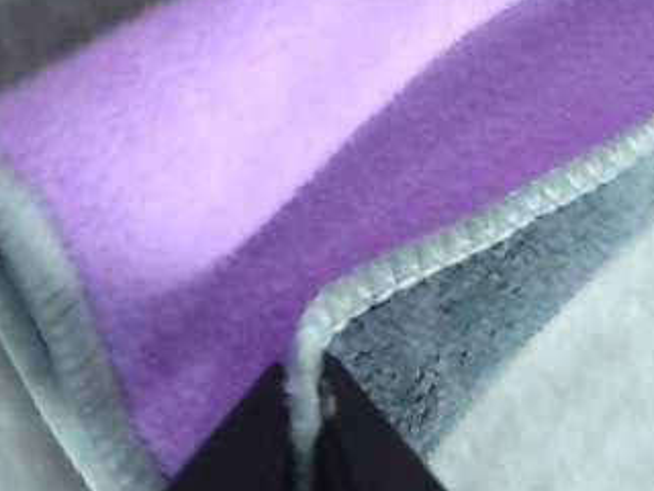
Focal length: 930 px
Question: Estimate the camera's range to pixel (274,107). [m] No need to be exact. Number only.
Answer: 0.14

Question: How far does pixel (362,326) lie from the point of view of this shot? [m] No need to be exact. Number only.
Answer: 0.16

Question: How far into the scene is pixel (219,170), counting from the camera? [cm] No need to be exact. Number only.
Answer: 13

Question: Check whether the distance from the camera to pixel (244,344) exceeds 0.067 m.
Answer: yes

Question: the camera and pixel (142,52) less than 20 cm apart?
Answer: yes

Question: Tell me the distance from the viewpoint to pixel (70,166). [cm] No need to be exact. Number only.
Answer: 12

